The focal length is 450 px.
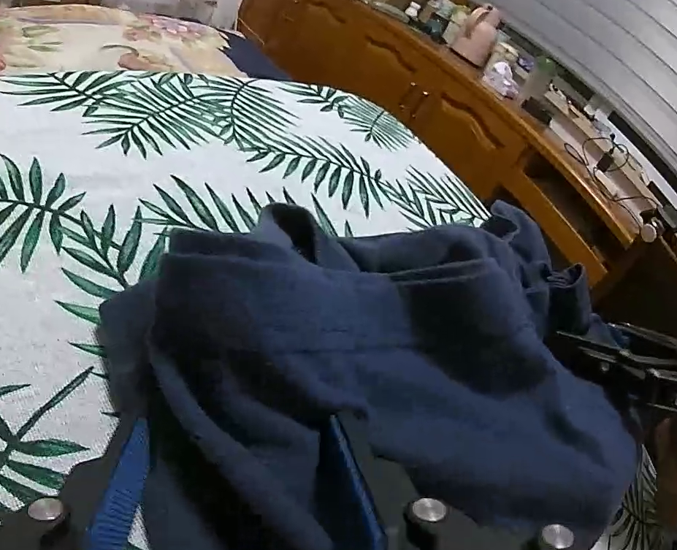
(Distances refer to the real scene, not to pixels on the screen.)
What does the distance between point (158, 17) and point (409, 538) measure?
1.40m

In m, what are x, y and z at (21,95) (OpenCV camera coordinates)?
(-0.164, -0.105, 0.187)

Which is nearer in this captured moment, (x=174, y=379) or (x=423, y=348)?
(x=174, y=379)

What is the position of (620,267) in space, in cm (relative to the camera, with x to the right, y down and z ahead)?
(50.0, -2.4, 68.0)

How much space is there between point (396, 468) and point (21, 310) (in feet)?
0.40

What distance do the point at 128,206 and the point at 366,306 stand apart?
10.7 centimetres

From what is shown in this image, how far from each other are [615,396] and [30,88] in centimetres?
35.4

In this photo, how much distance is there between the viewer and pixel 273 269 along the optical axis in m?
0.12

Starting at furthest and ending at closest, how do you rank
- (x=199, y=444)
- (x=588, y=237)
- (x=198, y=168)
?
(x=588, y=237)
(x=198, y=168)
(x=199, y=444)

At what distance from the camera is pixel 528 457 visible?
135mm

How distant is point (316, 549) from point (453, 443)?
0.181 feet

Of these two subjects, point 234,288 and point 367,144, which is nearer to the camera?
point 234,288

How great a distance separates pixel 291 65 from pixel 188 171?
5.563 feet

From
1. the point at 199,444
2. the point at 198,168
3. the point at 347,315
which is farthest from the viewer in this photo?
the point at 198,168

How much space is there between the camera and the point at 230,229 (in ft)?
0.62

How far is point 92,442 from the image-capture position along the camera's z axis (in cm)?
10.6

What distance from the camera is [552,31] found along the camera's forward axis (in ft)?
4.57

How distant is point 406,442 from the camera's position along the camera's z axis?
124mm

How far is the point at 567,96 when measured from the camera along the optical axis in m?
1.43

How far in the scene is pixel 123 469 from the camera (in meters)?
0.08

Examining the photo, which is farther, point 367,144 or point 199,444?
point 367,144

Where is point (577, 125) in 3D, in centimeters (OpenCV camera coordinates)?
(84.6, -51.4, 134.3)

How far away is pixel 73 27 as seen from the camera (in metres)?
0.85
